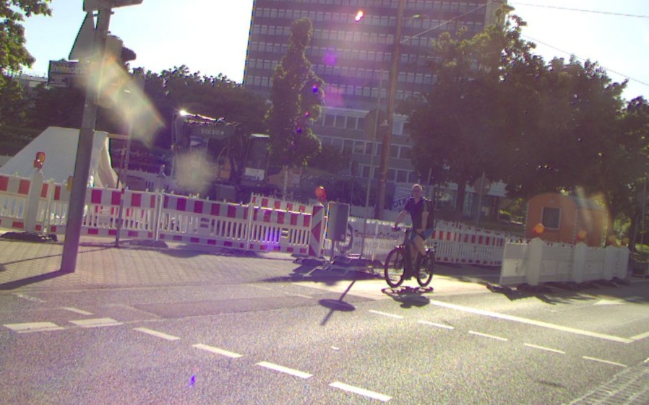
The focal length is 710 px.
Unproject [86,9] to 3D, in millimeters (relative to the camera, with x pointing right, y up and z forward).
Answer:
(-3472, 2707, 10092)

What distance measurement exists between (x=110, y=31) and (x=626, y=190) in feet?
154

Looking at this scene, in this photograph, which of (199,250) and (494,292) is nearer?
(199,250)

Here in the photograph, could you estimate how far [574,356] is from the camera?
8701 mm

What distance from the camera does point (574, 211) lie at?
30.0 m

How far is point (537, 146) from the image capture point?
38.3 meters

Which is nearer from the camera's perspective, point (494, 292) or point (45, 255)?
point (45, 255)

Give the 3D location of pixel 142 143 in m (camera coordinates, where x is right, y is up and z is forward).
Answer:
(-13.63, 4.27, 52.28)

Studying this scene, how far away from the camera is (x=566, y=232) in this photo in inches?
1185

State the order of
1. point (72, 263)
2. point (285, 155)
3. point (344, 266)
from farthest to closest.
point (285, 155)
point (344, 266)
point (72, 263)

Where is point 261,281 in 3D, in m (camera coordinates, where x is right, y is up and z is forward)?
(-1.02, -1.20, 11.34)

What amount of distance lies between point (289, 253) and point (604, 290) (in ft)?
29.5

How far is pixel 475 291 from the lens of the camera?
14595mm

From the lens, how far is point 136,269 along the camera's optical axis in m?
10.4

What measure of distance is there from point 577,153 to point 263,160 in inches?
788

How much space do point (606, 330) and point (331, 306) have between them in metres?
4.67

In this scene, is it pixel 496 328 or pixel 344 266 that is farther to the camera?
pixel 344 266

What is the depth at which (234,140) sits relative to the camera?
25.7m

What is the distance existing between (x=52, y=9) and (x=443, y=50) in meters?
16.1

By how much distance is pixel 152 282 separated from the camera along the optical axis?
379 inches

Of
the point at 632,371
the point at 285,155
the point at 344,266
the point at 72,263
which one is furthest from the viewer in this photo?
the point at 285,155

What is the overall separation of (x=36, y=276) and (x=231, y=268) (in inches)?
153

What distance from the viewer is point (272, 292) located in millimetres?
10272
